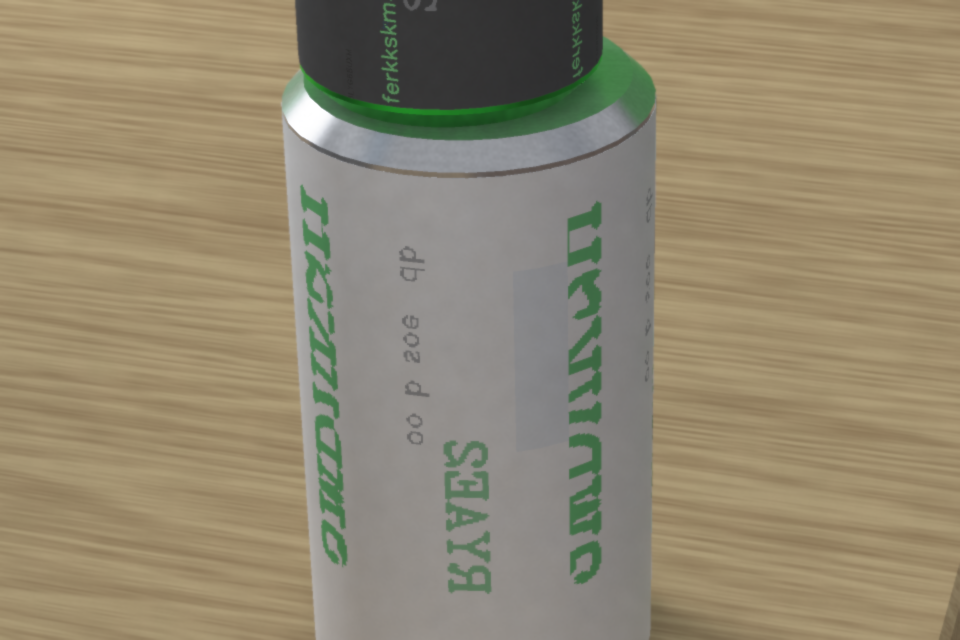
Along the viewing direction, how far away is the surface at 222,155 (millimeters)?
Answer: 717
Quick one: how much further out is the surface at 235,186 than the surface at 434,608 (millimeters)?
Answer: 232
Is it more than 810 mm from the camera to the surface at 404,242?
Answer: No
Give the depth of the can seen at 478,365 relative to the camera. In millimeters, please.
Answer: 442
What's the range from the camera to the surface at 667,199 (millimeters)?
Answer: 686
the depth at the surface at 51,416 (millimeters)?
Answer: 592
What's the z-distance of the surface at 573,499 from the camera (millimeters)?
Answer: 461
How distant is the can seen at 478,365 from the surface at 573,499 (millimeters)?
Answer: 35
